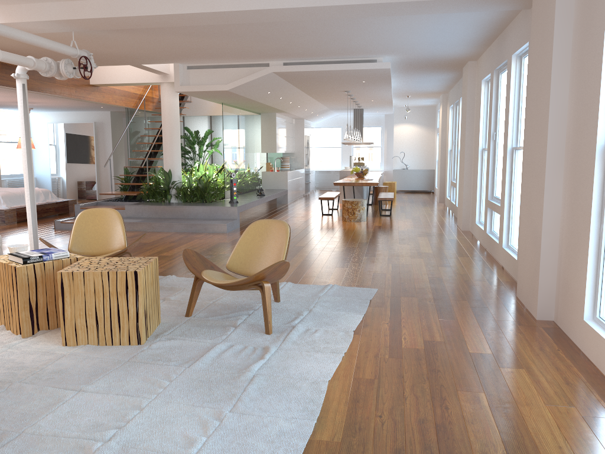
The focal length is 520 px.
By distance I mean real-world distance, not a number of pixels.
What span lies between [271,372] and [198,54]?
19.0ft

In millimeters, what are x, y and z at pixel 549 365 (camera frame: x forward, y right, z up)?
(3199, 1510, -846)

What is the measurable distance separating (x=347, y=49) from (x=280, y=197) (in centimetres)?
640

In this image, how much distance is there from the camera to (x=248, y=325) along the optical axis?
394 centimetres

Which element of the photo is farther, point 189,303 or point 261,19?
point 261,19

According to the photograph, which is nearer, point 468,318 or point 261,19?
point 468,318

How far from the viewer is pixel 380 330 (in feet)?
12.6

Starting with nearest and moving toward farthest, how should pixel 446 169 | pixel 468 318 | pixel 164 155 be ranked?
pixel 468 318 < pixel 164 155 < pixel 446 169

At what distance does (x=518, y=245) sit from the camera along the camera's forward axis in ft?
17.2

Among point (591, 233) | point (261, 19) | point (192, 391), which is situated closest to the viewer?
point (192, 391)

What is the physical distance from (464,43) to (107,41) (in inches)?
182

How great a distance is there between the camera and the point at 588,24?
3440 mm

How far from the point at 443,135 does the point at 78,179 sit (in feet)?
30.7

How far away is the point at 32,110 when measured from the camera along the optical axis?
13.0 meters

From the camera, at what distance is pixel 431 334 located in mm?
3746

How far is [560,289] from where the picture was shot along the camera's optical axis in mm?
3903

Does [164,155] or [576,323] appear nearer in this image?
[576,323]

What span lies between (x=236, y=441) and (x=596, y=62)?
307cm

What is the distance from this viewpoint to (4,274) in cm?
378

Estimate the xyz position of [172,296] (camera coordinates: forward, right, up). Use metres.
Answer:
(4.71, -1.17, -0.62)

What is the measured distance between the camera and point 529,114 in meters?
4.40

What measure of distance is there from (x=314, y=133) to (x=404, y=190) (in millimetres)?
3493

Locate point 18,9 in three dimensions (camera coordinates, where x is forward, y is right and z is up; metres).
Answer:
(5.34, -2.90, 2.21)
